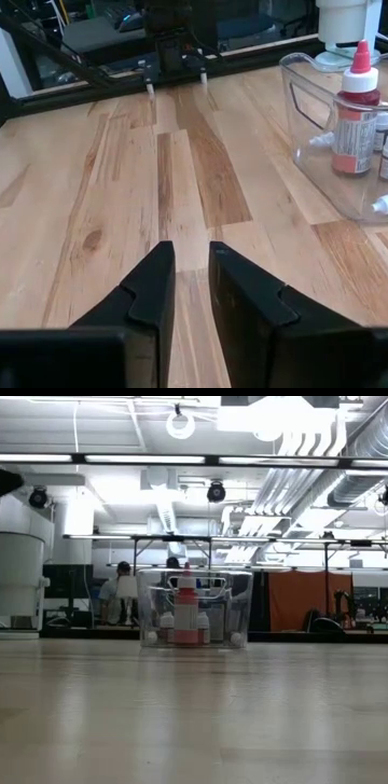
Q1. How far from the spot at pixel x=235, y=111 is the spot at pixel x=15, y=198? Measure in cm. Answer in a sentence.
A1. Between the spot at pixel x=15, y=198 and the spot at pixel x=235, y=111, the distance is 34 cm.

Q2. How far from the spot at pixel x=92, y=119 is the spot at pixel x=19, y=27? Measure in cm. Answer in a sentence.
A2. Between the spot at pixel x=19, y=27 and the spot at pixel x=92, y=119, the distance is 23 cm.

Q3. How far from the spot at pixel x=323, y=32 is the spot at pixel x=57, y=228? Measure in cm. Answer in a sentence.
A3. Between the spot at pixel x=57, y=228 and the spot at pixel x=323, y=32, the distance is 55 cm.

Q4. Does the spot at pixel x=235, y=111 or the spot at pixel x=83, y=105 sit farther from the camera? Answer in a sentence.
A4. Of the spot at pixel x=235, y=111 and the spot at pixel x=83, y=105, the camera is farther from the spot at pixel x=83, y=105.

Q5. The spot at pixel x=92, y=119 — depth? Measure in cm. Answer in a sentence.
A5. Along the camera's viewing axis, the spot at pixel x=92, y=119 is 62 cm out.

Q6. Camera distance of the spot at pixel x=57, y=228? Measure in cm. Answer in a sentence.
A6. The picture puts the spot at pixel x=57, y=228 at a depth of 35 cm.

